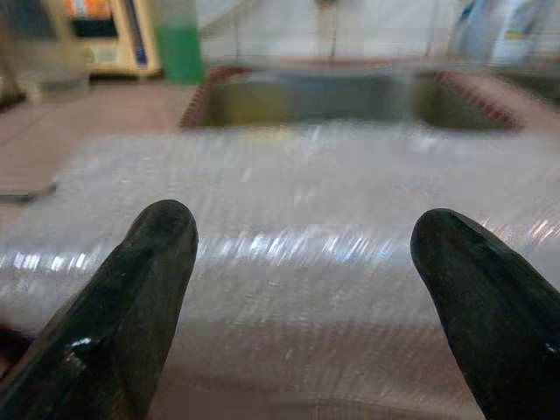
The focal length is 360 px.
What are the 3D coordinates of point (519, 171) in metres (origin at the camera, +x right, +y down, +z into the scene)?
(0.200, -0.032, 0.291)

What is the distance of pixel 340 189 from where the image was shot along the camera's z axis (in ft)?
0.874

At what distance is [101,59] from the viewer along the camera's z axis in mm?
528

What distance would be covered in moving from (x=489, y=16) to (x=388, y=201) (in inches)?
21.33

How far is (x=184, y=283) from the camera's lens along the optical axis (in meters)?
0.094

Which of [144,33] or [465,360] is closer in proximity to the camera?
[465,360]

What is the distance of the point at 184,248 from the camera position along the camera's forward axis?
0.299ft

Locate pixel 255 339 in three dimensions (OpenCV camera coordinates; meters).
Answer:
(-0.020, 0.099, 0.269)

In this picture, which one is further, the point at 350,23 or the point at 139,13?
the point at 350,23

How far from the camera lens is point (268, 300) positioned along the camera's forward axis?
0.769 feet

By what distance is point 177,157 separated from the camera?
12.47 inches

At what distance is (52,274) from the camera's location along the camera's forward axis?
0.231m

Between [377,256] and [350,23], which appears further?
[350,23]

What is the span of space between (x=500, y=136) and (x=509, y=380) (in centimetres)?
34.6

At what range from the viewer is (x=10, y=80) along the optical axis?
466 millimetres

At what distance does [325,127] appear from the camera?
357 millimetres

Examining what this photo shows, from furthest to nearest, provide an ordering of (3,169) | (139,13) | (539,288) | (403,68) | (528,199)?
(403,68) → (139,13) → (3,169) → (528,199) → (539,288)

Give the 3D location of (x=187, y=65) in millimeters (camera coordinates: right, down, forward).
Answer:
(-143, -223, 536)

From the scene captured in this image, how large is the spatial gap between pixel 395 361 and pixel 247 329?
13.3 cm

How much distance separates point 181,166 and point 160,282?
0.242m

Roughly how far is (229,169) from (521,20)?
2.072 ft

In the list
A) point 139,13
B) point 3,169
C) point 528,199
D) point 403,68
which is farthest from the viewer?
point 403,68

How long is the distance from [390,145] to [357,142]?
31 mm
